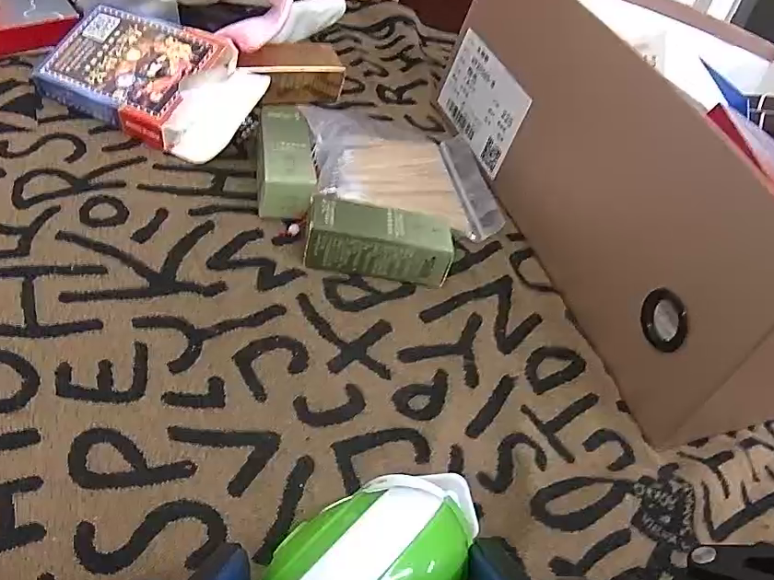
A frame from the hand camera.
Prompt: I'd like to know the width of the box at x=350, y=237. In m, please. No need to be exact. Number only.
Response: 0.03

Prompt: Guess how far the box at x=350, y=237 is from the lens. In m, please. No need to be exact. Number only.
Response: 0.28

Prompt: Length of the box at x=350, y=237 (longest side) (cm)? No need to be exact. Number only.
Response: 6

